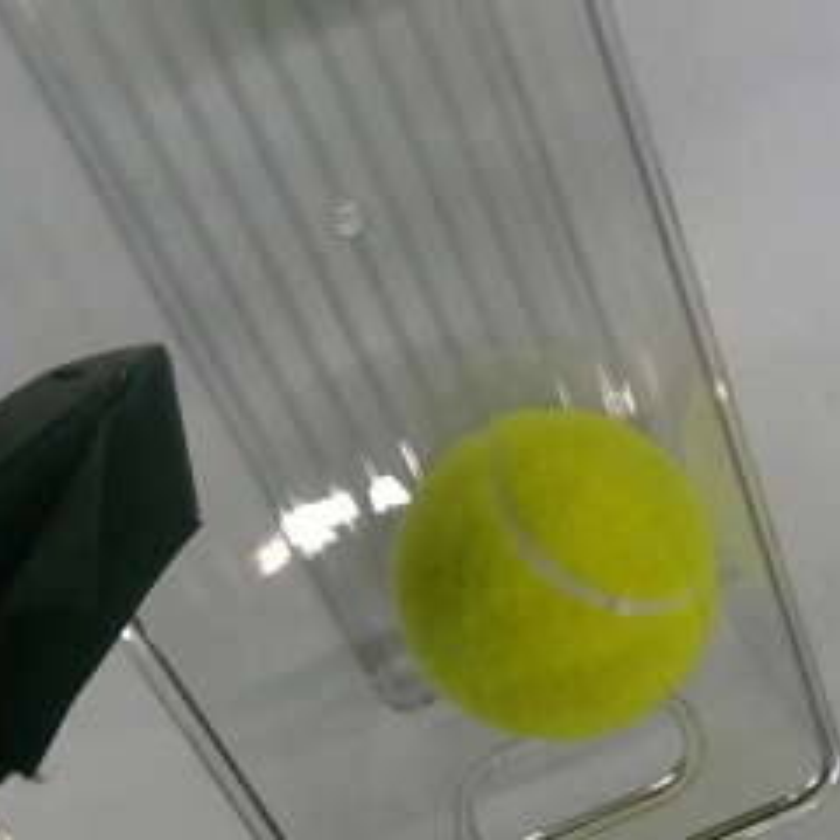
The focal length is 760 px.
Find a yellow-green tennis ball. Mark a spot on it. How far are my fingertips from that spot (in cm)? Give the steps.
Where the fingertips would meet: pixel (565, 387), depth ~ 10.8 cm
Yellow-green tennis ball: pixel (554, 579), depth ~ 12.4 cm
Ahead = object depth - fingertip depth = 12.4 - 10.8 = 1.6 cm
Right of the fingertips ~ -0.1 cm
Down from the fingertips ~ 3.0 cm
Straight-line distance = sqrt(ahead**2 + right**2 + down**2) = sqrt(1.6**2 + (-0.1)**2 + 3.0**2) = 3.4 cm
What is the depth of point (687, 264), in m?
0.18
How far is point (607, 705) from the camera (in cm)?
13.0
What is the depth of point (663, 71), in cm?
16.8
